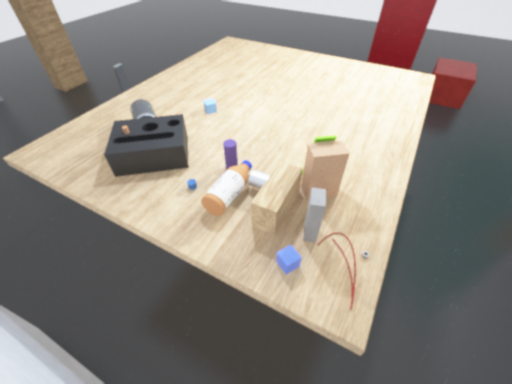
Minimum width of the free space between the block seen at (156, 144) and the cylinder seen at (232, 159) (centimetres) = 10.5
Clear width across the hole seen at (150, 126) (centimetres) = 4.8
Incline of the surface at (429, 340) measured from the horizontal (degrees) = 0
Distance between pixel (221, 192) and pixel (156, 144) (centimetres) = 24.6
